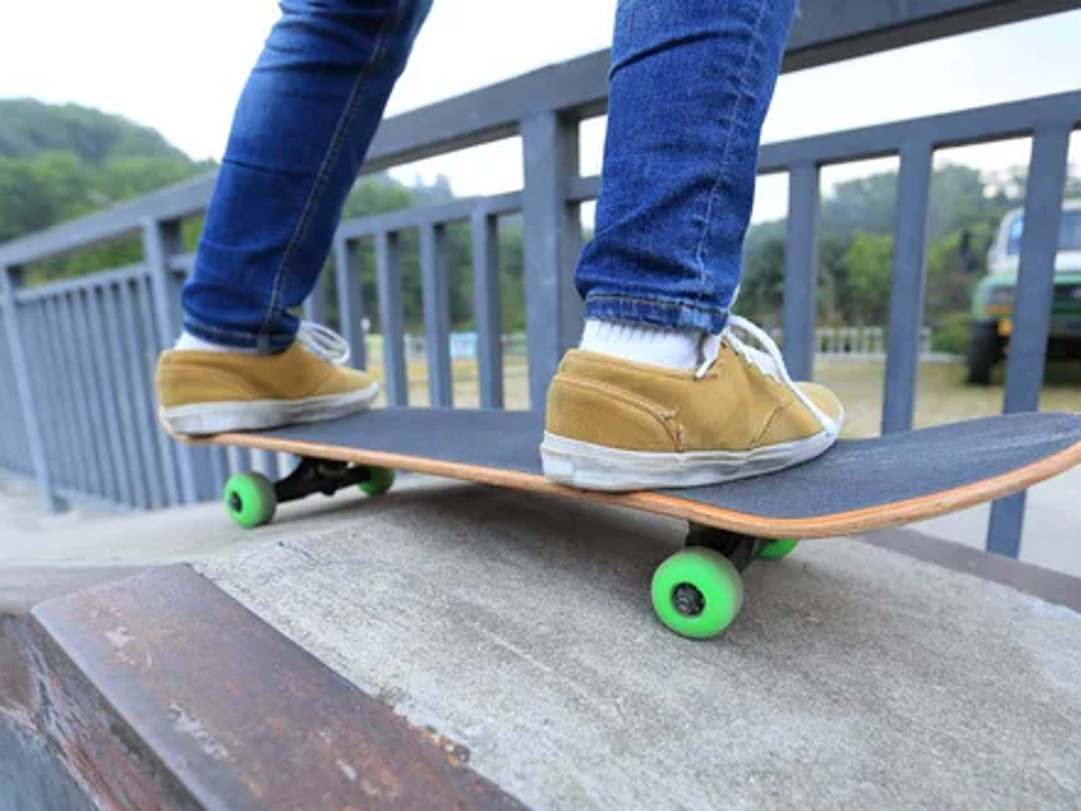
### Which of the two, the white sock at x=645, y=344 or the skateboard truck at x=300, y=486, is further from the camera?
skateboard truck

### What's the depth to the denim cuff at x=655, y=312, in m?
0.63

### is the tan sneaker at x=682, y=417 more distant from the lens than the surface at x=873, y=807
yes

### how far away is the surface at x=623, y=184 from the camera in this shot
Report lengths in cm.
63

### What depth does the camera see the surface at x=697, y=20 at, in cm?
60

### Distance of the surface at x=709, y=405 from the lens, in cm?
65

